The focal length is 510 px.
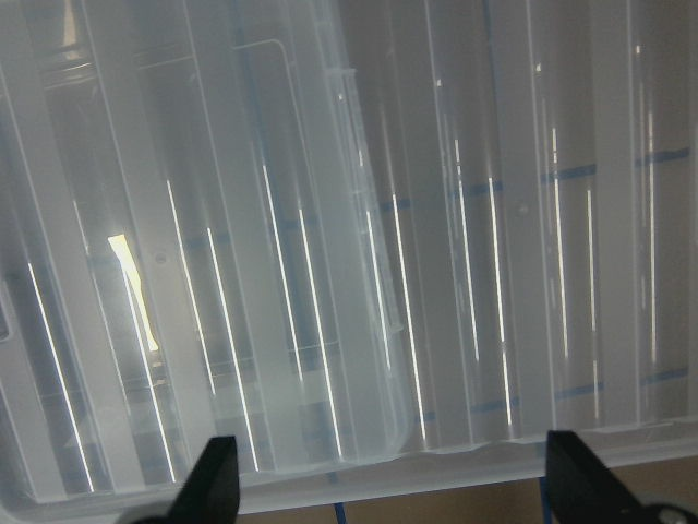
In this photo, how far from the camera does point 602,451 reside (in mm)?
352

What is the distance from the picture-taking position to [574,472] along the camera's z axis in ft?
0.412

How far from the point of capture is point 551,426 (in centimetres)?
34.8

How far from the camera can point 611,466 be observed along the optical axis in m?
0.354

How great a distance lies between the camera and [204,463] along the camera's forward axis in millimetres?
128

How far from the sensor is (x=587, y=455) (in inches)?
5.03

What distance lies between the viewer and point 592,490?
0.379ft

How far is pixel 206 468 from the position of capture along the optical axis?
126 millimetres
